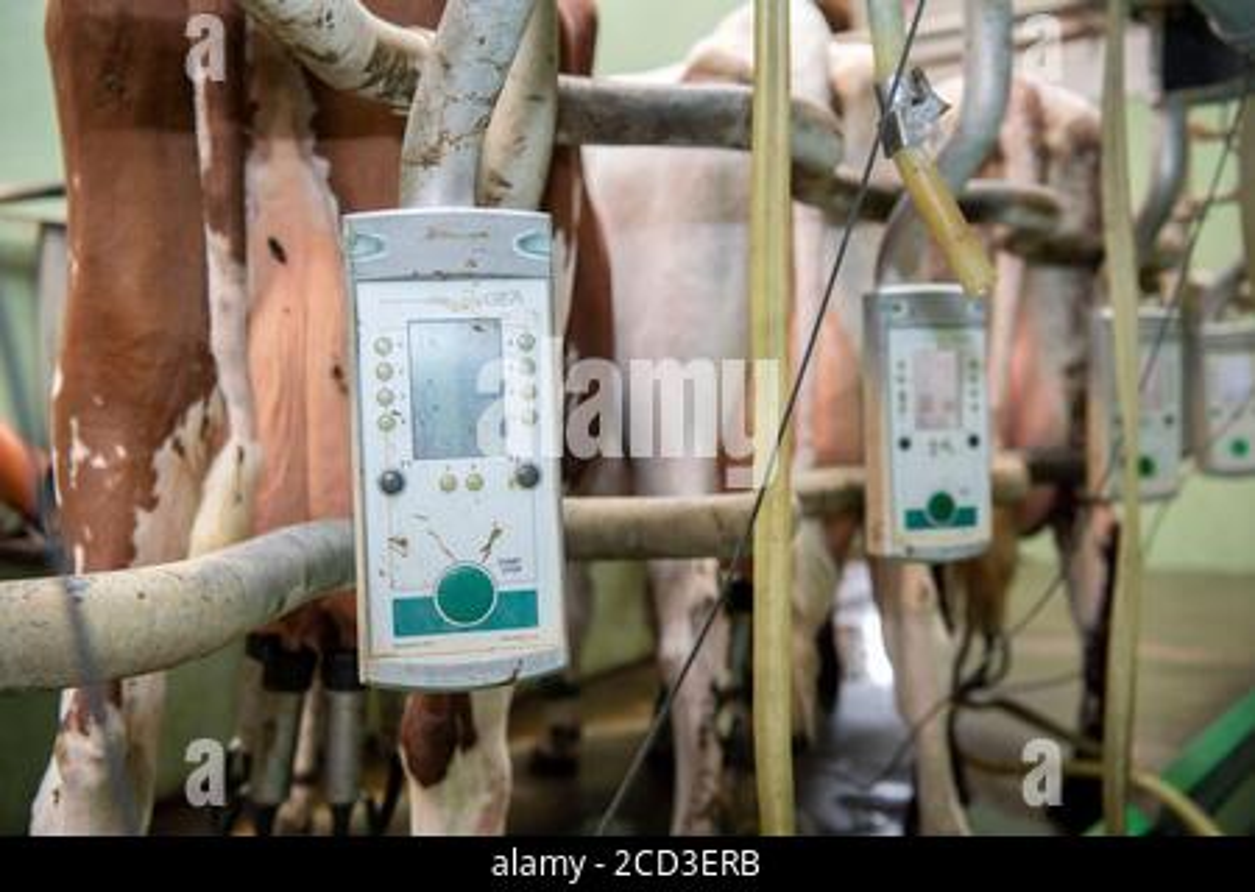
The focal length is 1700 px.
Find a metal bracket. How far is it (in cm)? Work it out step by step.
Location: (910, 112)
Endpoints: (891, 157), (924, 73)
Size in pixels = sqrt((924 - 891)**2 + (157 - 73)**2) = 90 px
Physical size ~ 5.7 cm
Distance = focal length * physical size / size in pixels = 1700 * 5.7 / 90 = 107.7 cm
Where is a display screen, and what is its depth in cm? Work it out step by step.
Location: (455, 388)
Endpoints: (455, 321), (455, 455)
Size in pixels = 455 - 321 = 134 px
Physical size ~ 7.8 cm
Distance = focal length * physical size / size in pixels = 1700 * 7.8 / 134 = 99.0 cm
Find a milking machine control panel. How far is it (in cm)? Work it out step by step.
Location: (458, 450)
Endpoints: (447, 210), (458, 689)
Size in pixels = sqrt((458 - 447)**2 + (689 - 210)**2) = 479 px
Physical size ~ 27.9 cm
Distance = focal length * physical size / size in pixels = 1700 * 27.9 / 479 = 99.0 cm
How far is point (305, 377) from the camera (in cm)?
125.6
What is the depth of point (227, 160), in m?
1.187
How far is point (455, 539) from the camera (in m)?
0.987
